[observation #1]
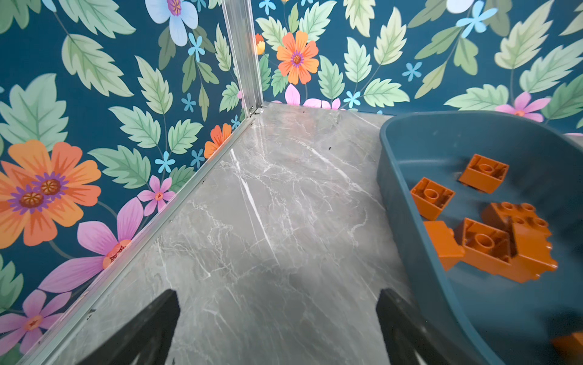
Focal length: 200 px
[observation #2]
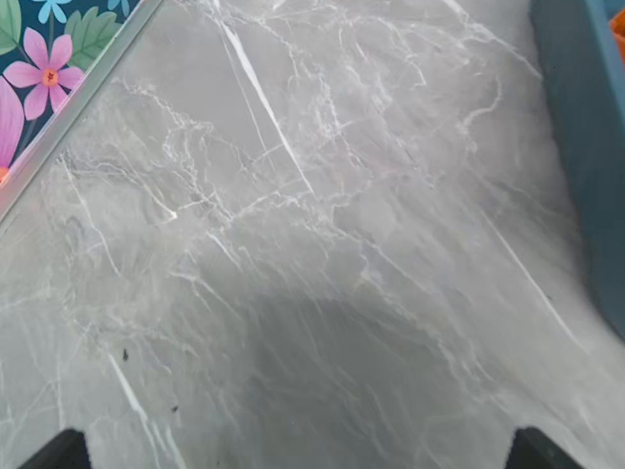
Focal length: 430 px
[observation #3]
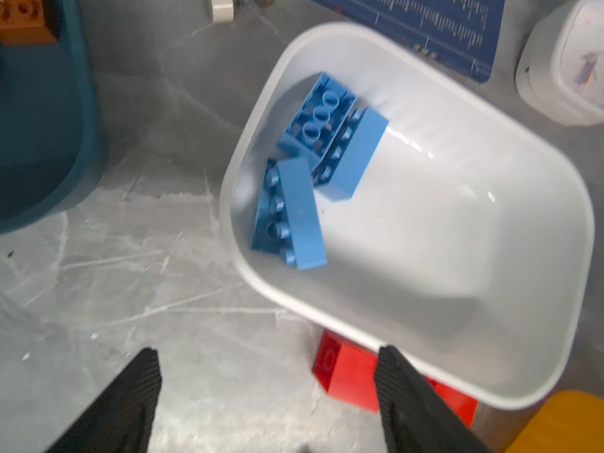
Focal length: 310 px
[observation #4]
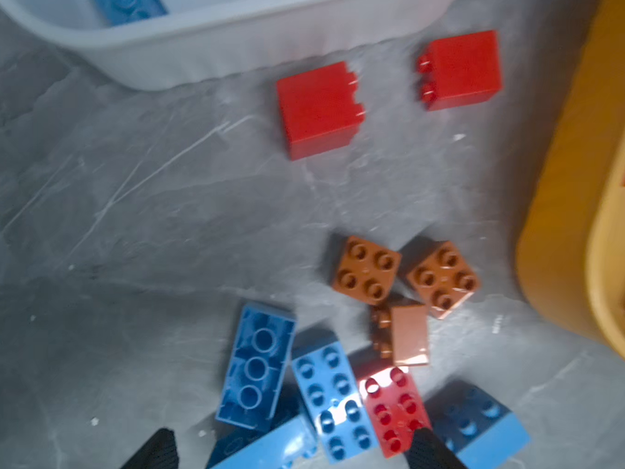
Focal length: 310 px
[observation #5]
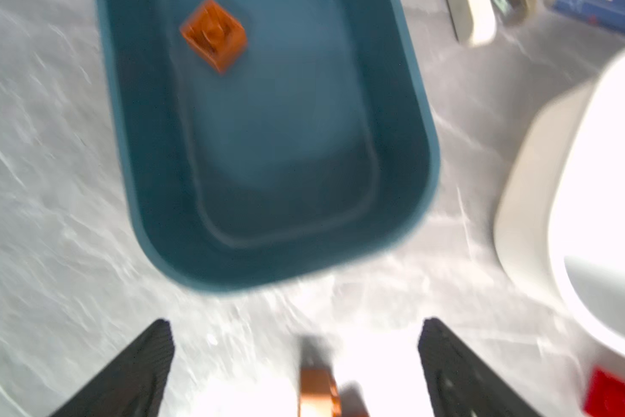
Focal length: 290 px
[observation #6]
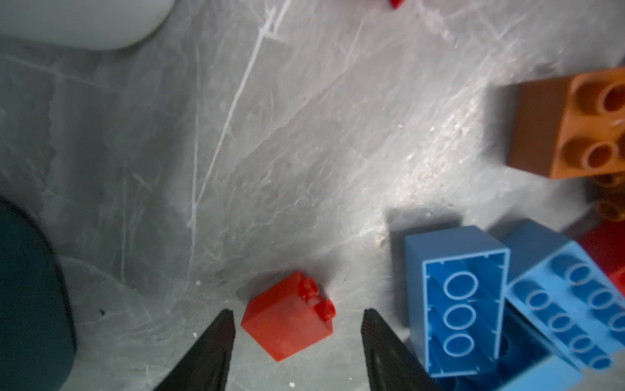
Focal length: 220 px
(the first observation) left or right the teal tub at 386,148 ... right
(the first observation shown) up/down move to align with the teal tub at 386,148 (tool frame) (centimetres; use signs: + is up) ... +2.7
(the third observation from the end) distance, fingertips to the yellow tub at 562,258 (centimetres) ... 14.9
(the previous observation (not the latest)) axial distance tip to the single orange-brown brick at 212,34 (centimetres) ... 16.6
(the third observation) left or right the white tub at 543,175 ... right
